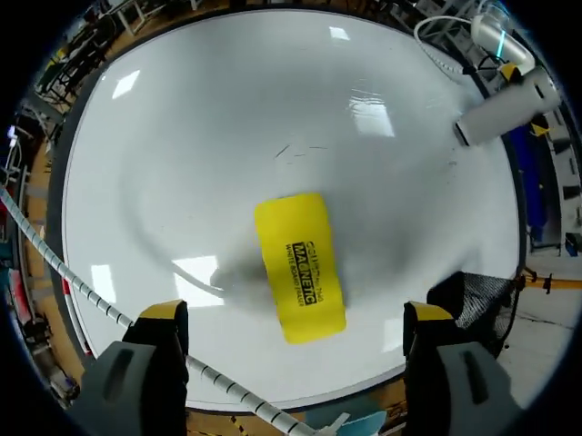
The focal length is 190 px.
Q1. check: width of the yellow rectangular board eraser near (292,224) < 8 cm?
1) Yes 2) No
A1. 1) Yes

